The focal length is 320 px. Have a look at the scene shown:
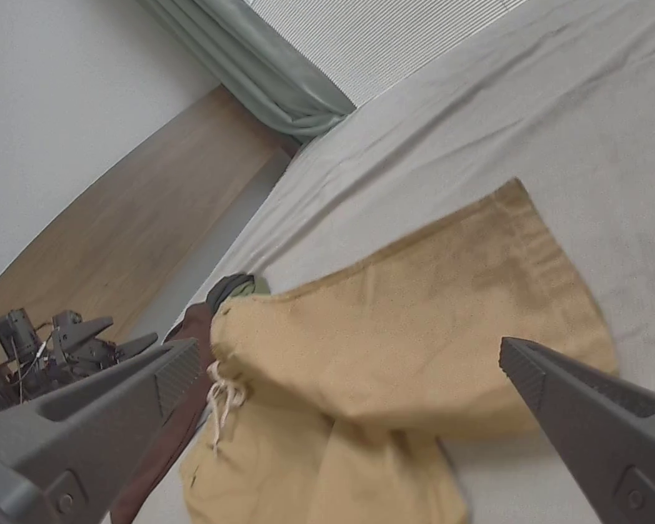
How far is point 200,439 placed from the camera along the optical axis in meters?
0.416

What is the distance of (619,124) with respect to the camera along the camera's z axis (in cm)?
21.1

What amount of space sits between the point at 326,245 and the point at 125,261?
73.3 cm

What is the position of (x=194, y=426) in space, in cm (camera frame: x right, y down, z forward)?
(-19.6, 25.1, 46.2)

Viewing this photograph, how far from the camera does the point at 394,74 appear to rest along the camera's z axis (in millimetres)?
1062

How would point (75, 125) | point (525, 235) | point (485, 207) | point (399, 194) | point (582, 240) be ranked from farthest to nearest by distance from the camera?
point (75, 125), point (399, 194), point (485, 207), point (525, 235), point (582, 240)

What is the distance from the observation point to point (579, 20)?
343mm

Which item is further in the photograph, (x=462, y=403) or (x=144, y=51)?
(x=144, y=51)

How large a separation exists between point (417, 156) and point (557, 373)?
0.484 m

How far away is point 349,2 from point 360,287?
1069 mm

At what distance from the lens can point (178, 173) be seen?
108.3 centimetres

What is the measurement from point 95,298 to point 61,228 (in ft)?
0.782

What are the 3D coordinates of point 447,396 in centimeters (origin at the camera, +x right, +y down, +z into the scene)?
(6.8, 8.2, 18.4)

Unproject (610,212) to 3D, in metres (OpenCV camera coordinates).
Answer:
(0.211, -0.025, 0.189)

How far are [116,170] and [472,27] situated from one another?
130.8 centimetres

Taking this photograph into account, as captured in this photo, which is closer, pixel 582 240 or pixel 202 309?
pixel 582 240

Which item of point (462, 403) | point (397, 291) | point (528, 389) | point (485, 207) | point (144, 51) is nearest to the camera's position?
point (528, 389)

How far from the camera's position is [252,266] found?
759 mm

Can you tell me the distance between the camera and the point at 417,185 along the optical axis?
0.444m

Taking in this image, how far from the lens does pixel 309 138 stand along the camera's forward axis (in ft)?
4.378

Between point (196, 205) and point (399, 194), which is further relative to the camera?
point (196, 205)

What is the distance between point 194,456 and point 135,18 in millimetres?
1610

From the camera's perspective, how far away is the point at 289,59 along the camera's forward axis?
3.607ft
